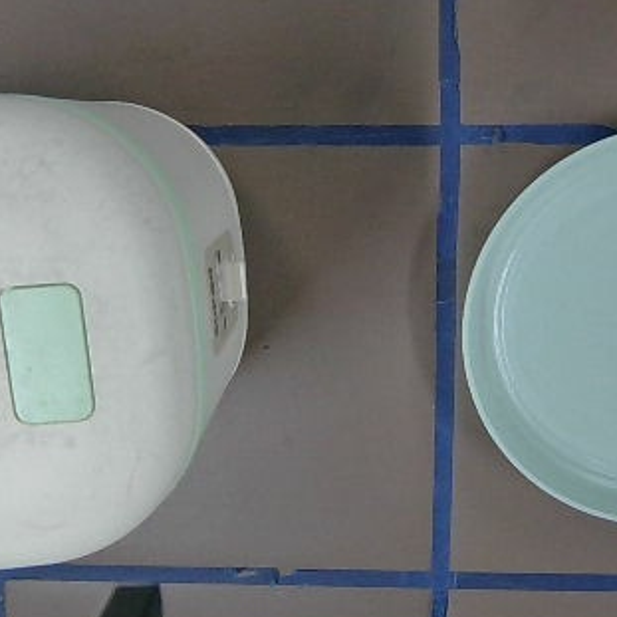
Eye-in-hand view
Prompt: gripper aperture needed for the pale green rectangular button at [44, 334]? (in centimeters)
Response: roughly 2.6 cm

